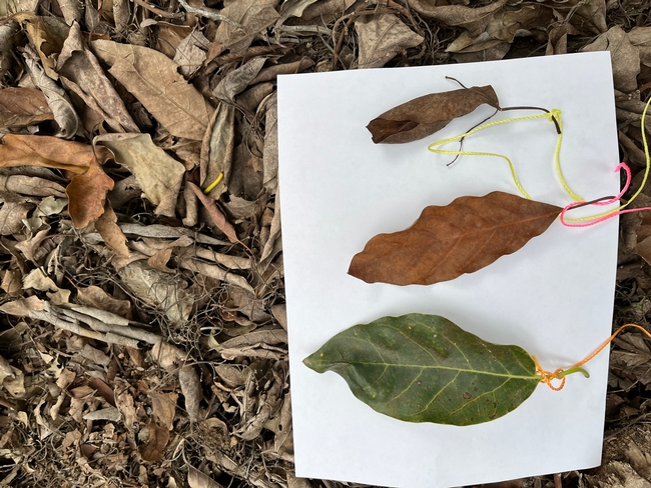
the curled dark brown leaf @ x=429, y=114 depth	0.411 m
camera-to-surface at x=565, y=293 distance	0.430 m
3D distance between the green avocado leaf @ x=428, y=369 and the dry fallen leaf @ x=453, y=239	0.088 m
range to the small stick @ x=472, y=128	0.427 m
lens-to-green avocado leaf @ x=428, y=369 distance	0.410 m
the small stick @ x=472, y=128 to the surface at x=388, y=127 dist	0.060 m
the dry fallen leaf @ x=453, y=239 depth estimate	0.404 m
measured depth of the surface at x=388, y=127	0.417 m
